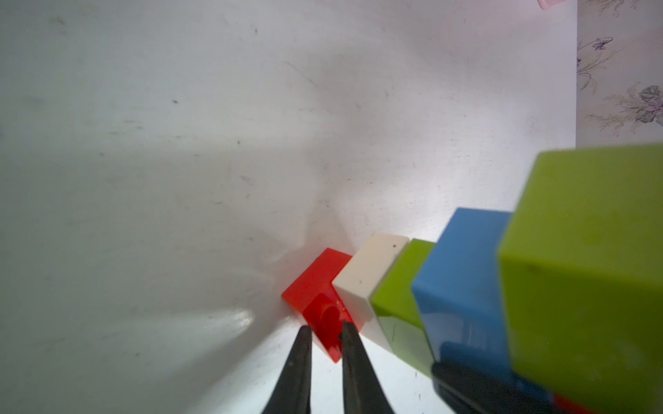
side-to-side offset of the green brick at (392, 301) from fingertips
From here, 2 cm right.
